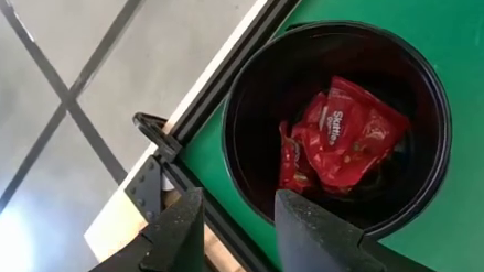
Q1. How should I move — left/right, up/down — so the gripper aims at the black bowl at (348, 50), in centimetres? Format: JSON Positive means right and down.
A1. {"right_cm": 9.4, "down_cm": -3.0}

